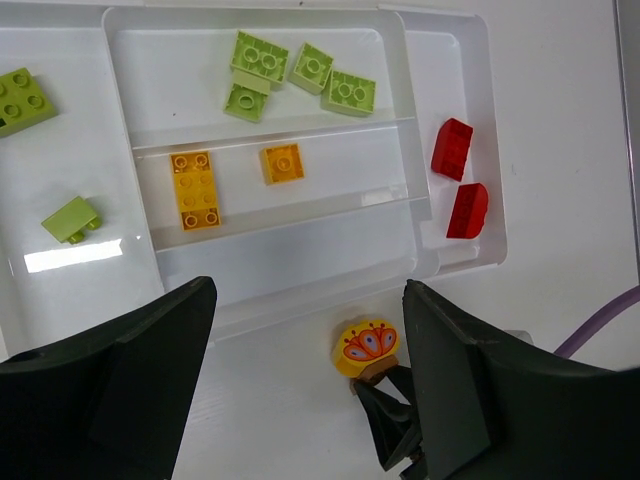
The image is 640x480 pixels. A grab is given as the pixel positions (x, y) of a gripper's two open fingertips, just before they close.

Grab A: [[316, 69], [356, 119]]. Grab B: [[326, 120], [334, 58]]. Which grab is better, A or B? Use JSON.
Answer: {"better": "B", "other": "too_narrow"}

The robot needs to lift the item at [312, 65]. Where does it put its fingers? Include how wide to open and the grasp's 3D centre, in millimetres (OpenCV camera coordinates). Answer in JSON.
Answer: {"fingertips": [[320, 118], [338, 61]], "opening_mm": 61, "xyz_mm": [9, -149, 380]}

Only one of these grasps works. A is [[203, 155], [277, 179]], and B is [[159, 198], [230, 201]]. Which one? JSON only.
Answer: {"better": "B", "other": "finger_hits_object"}

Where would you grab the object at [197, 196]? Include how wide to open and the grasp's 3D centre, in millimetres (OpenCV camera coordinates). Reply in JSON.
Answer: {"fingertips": [[161, 196], [225, 188]], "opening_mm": 54, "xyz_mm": [-108, -44, 335]}

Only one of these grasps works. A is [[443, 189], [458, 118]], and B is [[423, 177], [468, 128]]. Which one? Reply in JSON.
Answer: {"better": "A", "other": "blocked"}

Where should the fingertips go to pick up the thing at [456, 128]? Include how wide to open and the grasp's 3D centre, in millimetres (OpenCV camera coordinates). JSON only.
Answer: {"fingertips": [[443, 190], [456, 117]], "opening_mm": 85, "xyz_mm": [146, -102, 441]}

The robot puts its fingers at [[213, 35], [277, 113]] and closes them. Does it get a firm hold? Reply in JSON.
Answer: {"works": true}

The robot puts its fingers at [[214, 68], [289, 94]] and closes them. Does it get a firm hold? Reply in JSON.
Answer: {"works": true}

